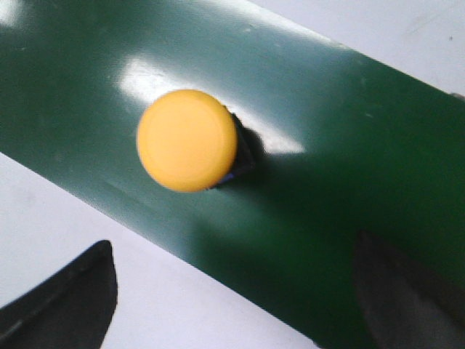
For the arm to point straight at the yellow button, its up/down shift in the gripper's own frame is 0.04 m up.
